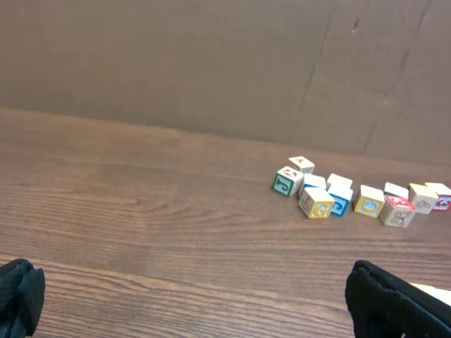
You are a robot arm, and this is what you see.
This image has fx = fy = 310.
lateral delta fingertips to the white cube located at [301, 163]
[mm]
183 millimeters to the right
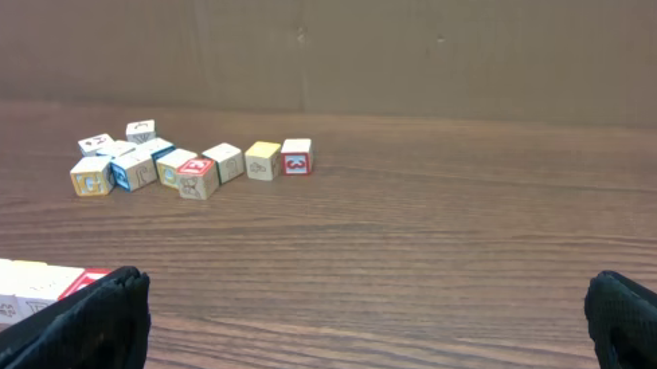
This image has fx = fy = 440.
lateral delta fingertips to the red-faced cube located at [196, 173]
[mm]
182 millimeters to the left
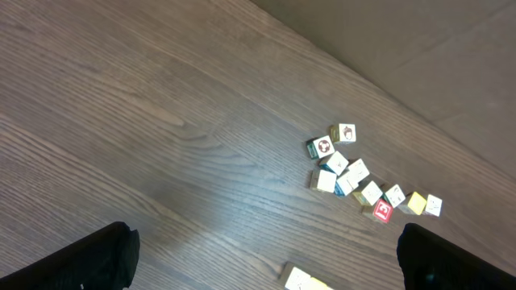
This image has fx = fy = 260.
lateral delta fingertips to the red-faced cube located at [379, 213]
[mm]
201 millimeters to the right
